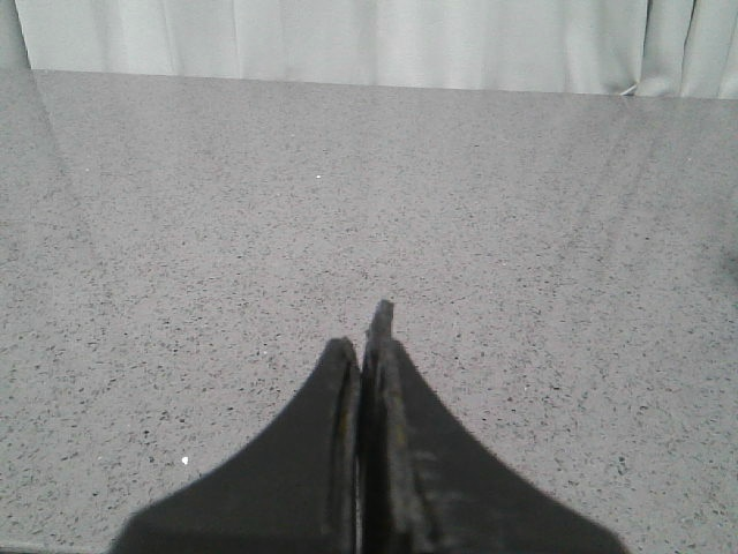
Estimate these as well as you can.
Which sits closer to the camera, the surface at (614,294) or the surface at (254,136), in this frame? The surface at (614,294)
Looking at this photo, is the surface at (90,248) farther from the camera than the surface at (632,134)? No
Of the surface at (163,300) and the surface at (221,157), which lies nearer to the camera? The surface at (163,300)
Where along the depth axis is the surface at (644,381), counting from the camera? 33.1 centimeters
